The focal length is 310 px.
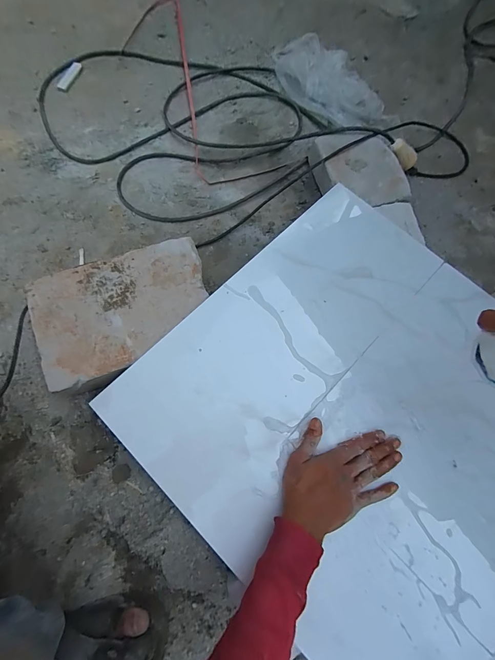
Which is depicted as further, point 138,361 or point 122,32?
point 122,32

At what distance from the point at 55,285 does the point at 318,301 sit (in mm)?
446

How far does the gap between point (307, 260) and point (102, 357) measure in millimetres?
379

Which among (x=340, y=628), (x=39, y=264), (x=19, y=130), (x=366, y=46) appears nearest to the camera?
(x=340, y=628)

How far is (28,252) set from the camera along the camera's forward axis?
2.009 ft

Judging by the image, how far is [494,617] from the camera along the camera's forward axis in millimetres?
391

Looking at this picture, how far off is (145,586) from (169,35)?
1200mm

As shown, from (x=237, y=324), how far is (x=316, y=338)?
0.437 ft

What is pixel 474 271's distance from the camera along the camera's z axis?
0.646 m

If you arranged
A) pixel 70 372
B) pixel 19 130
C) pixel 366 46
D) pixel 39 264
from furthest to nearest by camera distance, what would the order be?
pixel 366 46
pixel 19 130
pixel 39 264
pixel 70 372

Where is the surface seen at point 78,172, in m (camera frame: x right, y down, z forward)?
(-0.382, -0.354, 0.691)

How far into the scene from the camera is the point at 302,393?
473 millimetres

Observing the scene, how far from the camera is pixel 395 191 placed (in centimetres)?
61.1

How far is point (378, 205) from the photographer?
60.2 cm

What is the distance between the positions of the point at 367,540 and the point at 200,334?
1.225 feet

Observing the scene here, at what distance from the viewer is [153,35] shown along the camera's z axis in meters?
0.809

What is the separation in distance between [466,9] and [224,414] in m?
1.277

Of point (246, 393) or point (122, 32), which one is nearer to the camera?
point (246, 393)

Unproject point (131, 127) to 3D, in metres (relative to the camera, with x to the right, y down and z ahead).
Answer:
(-0.277, -0.482, 0.731)

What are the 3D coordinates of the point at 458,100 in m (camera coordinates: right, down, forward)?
(0.533, -0.578, 0.772)

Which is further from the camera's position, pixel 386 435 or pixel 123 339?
pixel 123 339

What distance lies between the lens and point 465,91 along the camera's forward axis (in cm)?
77.8

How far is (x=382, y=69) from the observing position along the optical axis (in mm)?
791
